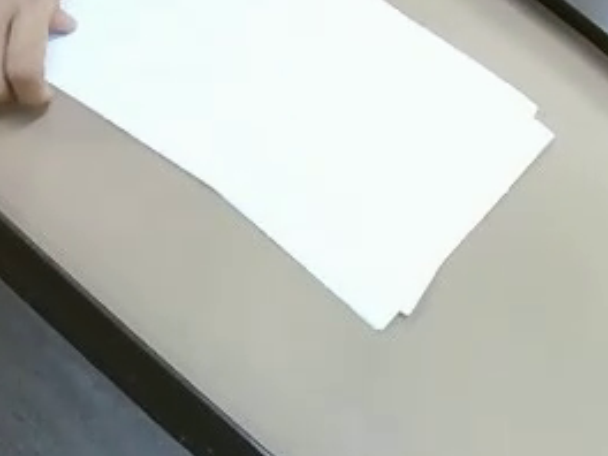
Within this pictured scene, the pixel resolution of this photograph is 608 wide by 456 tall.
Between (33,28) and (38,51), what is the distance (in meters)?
0.013

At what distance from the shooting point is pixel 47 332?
40.6 centimetres

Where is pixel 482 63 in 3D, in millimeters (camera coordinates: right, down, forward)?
(128, -121, 588)

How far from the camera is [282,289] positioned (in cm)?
45.6

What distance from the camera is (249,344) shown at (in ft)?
1.428

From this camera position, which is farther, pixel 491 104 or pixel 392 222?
pixel 491 104

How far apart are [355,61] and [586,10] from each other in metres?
0.228

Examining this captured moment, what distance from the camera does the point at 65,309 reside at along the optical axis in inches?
15.84

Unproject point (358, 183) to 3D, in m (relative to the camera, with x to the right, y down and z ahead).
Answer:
(0.033, -0.028, 0.505)

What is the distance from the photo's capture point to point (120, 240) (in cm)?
44.8

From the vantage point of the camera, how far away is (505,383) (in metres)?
0.461

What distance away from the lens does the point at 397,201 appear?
0.506 m

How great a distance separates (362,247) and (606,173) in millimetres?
205

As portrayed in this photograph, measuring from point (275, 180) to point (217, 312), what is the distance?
3.69 inches

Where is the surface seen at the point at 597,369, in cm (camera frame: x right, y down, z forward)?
(18.0, 8.3, 48.2)

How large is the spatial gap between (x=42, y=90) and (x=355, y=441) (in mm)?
262

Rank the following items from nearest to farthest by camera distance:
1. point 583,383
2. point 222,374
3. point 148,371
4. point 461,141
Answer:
point 148,371
point 222,374
point 583,383
point 461,141

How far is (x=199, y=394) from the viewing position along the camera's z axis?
38.5 cm

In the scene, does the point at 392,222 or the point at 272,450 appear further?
the point at 392,222

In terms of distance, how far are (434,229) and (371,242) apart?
43mm

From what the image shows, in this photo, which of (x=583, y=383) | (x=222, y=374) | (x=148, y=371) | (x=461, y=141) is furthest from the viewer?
(x=461, y=141)

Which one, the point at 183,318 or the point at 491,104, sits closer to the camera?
the point at 183,318

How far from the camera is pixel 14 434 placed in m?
0.376
